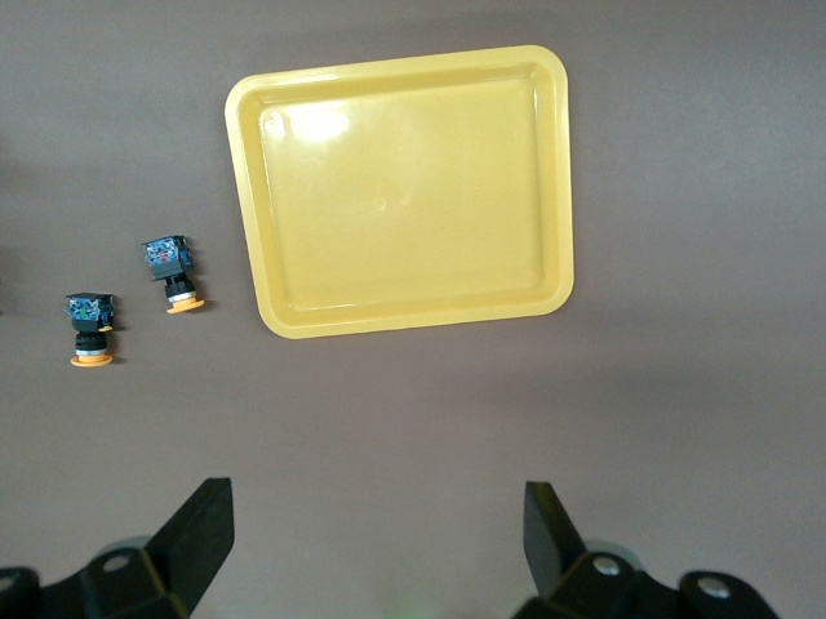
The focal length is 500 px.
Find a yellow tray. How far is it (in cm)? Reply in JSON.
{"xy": [400, 194], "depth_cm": 52.6}
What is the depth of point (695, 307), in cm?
55.2
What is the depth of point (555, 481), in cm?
60.2
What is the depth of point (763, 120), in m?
0.507
